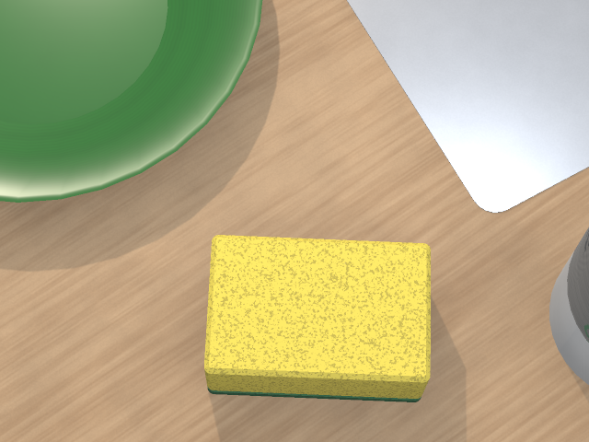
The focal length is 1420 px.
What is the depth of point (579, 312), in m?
0.577
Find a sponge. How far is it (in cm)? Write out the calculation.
Location: (318, 319)
Edges: (207, 314), (429, 323)
Size in pixels = √((429 − 207)² + (323 − 314)²) = 222 px
Real size ≈ 9.2 cm
Distance from the camera = focal length × real size ÷ size in pixels = 1420 × 9.2 ÷ 222 = 58.8 cm
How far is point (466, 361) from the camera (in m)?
0.621
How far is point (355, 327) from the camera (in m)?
0.584
